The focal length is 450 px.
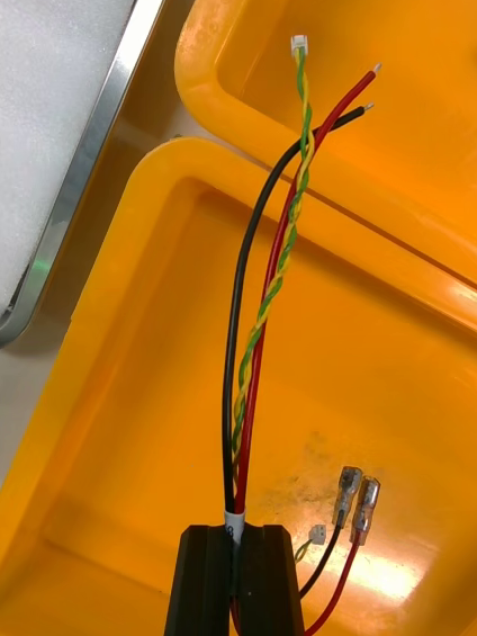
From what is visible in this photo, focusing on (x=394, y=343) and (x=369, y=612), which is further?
(x=369, y=612)

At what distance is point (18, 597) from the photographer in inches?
10.53

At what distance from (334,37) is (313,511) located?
272 mm

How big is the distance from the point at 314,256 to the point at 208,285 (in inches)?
2.38

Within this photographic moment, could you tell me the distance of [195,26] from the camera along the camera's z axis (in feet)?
0.521

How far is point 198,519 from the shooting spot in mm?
295

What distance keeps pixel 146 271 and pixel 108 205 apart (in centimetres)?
5.2

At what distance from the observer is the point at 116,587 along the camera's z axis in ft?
0.997

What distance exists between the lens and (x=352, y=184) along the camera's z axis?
171mm

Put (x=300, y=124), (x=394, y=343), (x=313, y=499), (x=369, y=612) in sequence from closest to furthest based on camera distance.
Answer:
(x=300, y=124), (x=394, y=343), (x=313, y=499), (x=369, y=612)

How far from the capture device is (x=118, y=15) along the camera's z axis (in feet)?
0.684

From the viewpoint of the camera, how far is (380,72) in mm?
216

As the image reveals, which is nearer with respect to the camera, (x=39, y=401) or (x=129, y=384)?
(x=39, y=401)

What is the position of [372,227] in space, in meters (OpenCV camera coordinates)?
(0.053, -0.036, 0.176)

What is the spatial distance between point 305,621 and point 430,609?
89 millimetres

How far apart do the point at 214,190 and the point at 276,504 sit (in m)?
0.207

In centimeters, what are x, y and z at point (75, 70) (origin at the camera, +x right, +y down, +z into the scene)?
(-7.9, -12.1, 21.6)

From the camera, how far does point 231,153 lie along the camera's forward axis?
169 mm

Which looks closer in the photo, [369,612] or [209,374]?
[209,374]

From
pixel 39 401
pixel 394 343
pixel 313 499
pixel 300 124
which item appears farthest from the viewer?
pixel 313 499

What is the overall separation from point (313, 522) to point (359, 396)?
0.095 m

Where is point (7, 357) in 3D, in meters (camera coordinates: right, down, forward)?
(-0.143, 0.024, 0.273)

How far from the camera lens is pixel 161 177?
17.2cm
